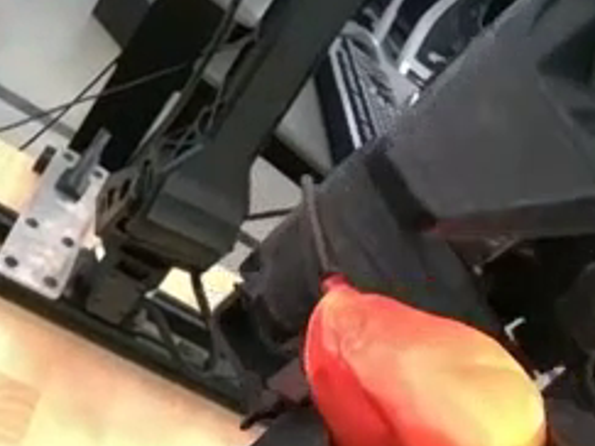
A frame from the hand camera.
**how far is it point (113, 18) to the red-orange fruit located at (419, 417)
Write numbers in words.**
Three hundred centimetres

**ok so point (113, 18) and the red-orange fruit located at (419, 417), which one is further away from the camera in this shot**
Point (113, 18)

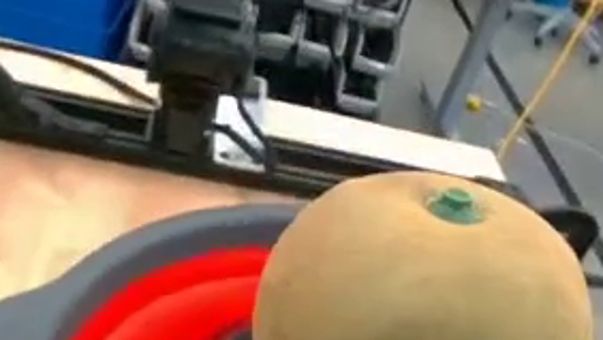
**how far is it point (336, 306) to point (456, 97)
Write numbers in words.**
Two hundred sixty-nine centimetres

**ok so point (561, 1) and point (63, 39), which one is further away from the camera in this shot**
Point (561, 1)

